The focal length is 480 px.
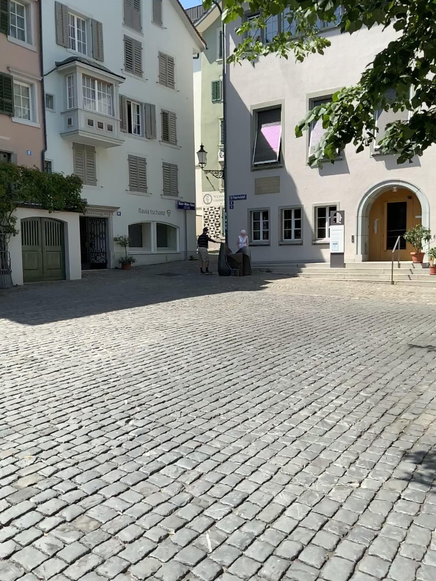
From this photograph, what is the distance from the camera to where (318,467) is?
3172 mm

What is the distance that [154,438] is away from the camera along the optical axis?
376 cm

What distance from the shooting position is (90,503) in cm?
282

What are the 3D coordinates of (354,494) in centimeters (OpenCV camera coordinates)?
(79, 120, 283)

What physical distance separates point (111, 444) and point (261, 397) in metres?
1.57

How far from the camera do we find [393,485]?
292 centimetres

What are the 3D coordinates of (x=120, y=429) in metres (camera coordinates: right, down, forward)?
(-0.80, 1.14, 3.95)

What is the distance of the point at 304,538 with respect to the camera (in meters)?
2.46

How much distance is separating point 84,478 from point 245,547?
4.06 ft

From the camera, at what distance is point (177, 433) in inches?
151

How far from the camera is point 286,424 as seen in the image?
12.9 ft

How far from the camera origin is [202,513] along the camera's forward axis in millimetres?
2691

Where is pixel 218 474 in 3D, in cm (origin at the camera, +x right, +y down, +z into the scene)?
(-1, 120, 312)

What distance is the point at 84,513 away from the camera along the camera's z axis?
107 inches
